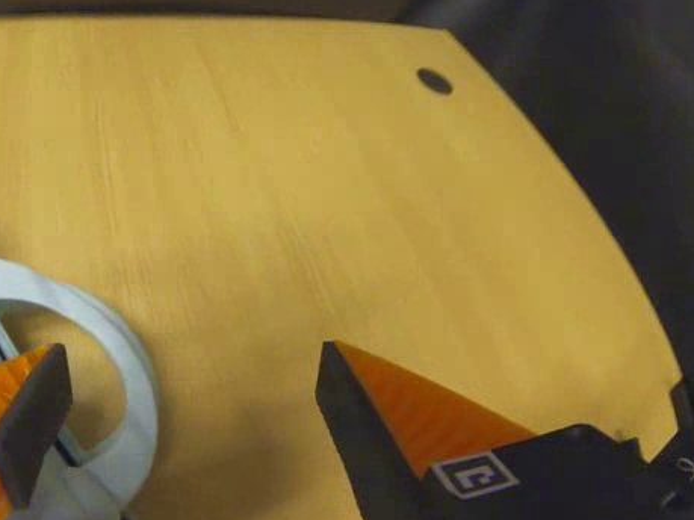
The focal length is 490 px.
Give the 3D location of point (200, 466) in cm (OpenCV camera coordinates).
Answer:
(-8.1, 15.5, 27.8)

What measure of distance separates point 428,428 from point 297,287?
26.9cm

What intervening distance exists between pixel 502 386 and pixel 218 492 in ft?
0.867

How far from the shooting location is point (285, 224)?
0.399m

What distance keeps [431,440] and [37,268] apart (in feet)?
0.970

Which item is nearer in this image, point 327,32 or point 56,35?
point 56,35

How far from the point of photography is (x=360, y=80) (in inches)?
22.22

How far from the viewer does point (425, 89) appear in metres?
0.615

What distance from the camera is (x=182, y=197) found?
14.60 inches

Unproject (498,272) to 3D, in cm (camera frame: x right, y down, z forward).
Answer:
(16.0, 2.1, 49.5)

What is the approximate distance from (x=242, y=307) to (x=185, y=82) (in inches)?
10.93

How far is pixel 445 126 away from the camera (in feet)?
1.931

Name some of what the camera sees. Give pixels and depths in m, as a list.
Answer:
- table (216,182): 0.394 m

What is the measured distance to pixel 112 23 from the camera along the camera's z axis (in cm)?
43.7

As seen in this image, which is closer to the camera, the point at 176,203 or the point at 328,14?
the point at 176,203

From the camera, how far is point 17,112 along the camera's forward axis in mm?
334

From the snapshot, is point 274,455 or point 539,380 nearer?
point 274,455

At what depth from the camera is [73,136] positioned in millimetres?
350
